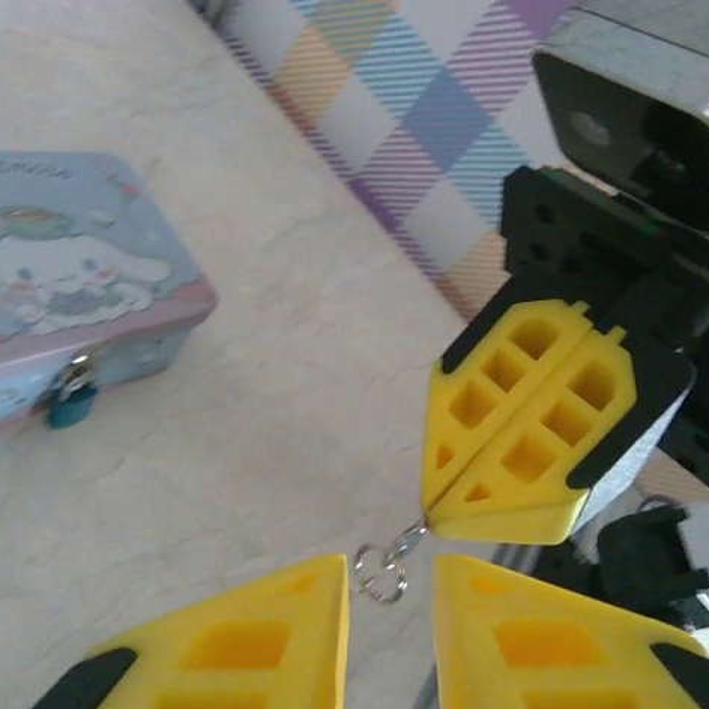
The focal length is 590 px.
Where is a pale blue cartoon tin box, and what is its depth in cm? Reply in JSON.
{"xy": [35, 292], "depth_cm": 29.2}
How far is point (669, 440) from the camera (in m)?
0.18
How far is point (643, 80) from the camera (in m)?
0.10
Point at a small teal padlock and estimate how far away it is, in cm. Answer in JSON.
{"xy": [68, 394], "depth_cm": 31.8}
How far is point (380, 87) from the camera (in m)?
0.73
